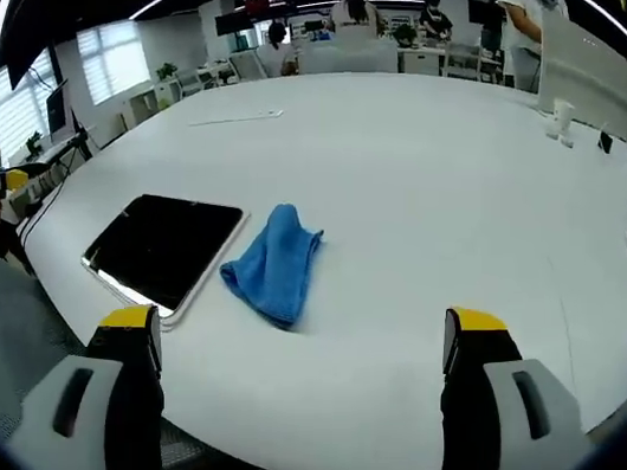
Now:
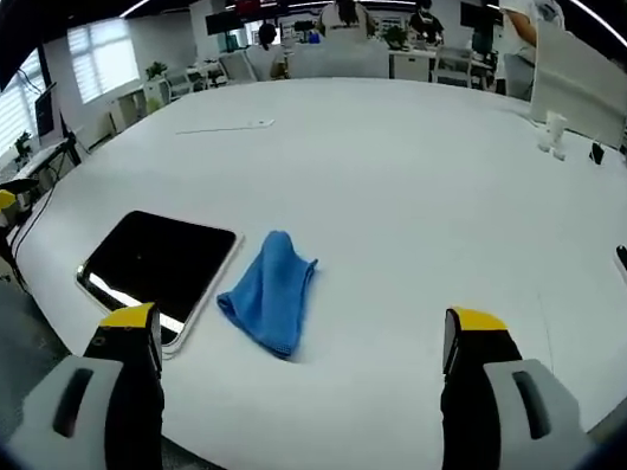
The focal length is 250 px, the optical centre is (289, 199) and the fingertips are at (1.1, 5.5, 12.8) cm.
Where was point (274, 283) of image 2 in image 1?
[278, 251]
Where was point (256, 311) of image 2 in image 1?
[258, 279]
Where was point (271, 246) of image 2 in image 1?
[277, 218]
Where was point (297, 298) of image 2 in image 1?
[301, 267]
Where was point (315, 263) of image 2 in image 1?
[320, 234]
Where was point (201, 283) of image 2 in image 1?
[205, 258]
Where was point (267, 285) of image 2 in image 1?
[271, 254]
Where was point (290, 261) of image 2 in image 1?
[295, 231]
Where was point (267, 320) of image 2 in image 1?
[270, 287]
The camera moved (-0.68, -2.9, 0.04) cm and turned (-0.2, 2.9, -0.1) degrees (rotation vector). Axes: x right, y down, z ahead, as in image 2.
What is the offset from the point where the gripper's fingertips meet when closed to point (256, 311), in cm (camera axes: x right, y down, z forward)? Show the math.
Same point in image 1: (258, 279)
Lens distortion: too large to triangulate
Estimated depth ≈ 19.4 cm
Right of the camera ≈ -2.8 cm
Down from the camera ≈ 9.5 cm
From the fingertips = (right, down, depth) - fingertips = (-2.8, 9.5, 19.4) - (1.1, 5.5, 12.8) = (-3.9, 4.0, 6.6) cm
Between the fingers? no
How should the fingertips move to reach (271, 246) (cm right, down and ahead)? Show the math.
Same point in image 1: (277, 218)
Lens distortion: small
With the camera's turn undone = (277, 218) rotated by (0.2, -2.9, 0.1) degrees = (264, 217)
Disparity in y = 217 - 246 = -29 px
Pixels from centre = 217 - 199 = 18 px
Depth = (focal length · move down - pixels from centre · move ahead) / disparity = (250 · (-2.9) - 18 · 0.04) / (-29) = (-725 - 0.72) / (-29) = -725.72 / (-29) = 25.0 cm
Right of the camera = (x - centre x) · depth / focal length = (271 - 289) · 25.0 / 250 = -1.8 cm
Down from the camera = (y - centre y) · depth / focal length = (246 - 199) · 25.0 / 250 = 4.7 cm
From the fingertips = (right, down, depth) - fingertips = (-1.8, 4.7, 25.0) - (1.1, 5.5, 12.8) = (-2.9, -0.8, 12.2) cm
Between the fingers? no
